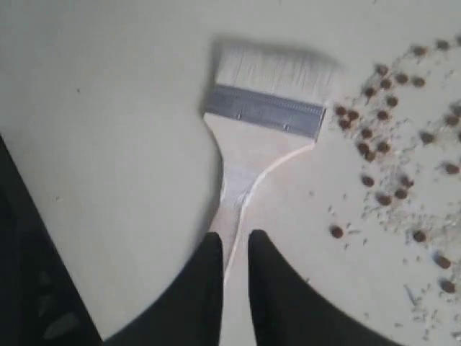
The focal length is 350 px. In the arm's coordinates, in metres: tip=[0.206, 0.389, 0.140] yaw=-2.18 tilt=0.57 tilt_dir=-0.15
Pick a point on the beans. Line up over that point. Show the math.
Beans: pixel (383, 147)
Going straight down, the gripper lands at: (282, 233)
Offset right in the picture ≈ 0.073 m
Offset up in the picture ≈ 0.065 m
Picture right, in the arm's axes = (cos(yaw), sin(yaw)) = (cos(-2.18), sin(-2.18)) = (-0.572, -0.820)
Picture up, in the arm's axes = (-sin(yaw), cos(yaw)) = (0.820, -0.572)
Move = offset right × picture right + offset up × picture up = 0.073 × (-0.572, -0.820) + 0.065 × (0.820, -0.572) = (0.012, -0.097) m
Target = tip + move = (0.206, 0.389) + (0.012, -0.097) = (0.218, 0.292) m
Distance to move = √(0.012² + (-0.097)²) = 0.098 m
Already lined up (within 0.02 m)? 0.098 ≥ 0.02, so no
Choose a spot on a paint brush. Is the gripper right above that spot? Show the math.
Paint brush: pixel (263, 116)
Going straight down, the gripper lands at: (282, 233)
Offset right in the picture ≈ -0.015 m
Offset up in the picture ≈ 0.092 m
Picture right, in the arm's axes = (cos(yaw), sin(yaw)) = (cos(-2.18), sin(-2.18)) = (-0.572, -0.820)
Picture up, in the arm's axes = (-sin(yaw), cos(yaw)) = (0.820, -0.572)
Move = offset right × picture right + offset up × picture up = -0.015 × (-0.572, -0.820) + 0.092 × (0.820, -0.572) = (0.084, -0.040) m
Target = tip + move = (0.206, 0.389) + (0.084, -0.040) = (0.290, 0.349) m
Distance to move = √(0.084² + (-0.040)²) = 0.093 m
Lined up (within 0.02 m)? 0.093 ≥ 0.02, so no
